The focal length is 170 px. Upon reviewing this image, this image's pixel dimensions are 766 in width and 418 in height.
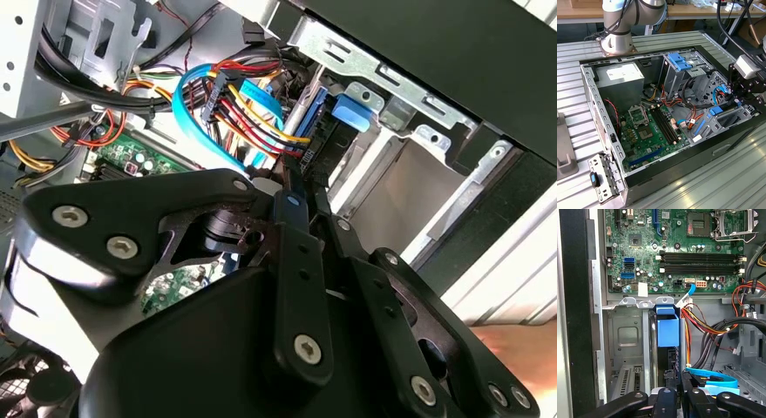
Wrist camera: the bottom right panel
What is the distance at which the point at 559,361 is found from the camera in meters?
0.31

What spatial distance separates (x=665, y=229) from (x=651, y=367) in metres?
0.24

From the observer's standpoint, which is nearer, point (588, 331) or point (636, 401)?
point (636, 401)

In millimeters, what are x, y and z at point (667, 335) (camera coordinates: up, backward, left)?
(-22, -166, -6)

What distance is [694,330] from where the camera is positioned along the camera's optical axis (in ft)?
1.07

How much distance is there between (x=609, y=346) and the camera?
1.024 ft

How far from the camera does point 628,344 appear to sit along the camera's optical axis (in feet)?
1.04

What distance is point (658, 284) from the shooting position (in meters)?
0.30

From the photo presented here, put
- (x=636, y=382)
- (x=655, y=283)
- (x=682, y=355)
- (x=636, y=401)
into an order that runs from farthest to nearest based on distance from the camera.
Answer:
(x=655, y=283)
(x=636, y=382)
(x=682, y=355)
(x=636, y=401)

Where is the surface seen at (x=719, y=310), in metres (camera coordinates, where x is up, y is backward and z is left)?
(0.005, -0.331, -0.113)

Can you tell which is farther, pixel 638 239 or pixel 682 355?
pixel 638 239

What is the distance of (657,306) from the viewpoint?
0.16m

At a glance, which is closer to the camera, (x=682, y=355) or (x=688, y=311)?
(x=682, y=355)

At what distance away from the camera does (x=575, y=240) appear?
13.5 cm

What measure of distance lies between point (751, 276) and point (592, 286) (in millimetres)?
304

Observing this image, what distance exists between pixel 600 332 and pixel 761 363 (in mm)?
260

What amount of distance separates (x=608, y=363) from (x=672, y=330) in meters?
0.16

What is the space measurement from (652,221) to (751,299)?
0.22m

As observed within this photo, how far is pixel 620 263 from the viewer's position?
29.2 cm

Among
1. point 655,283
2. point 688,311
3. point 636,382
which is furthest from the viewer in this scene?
point 655,283

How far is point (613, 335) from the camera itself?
0.31 meters

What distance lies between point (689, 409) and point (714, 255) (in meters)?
0.27

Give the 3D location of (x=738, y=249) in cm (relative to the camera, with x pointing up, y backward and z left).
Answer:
(11.9, -31.4, -14.3)
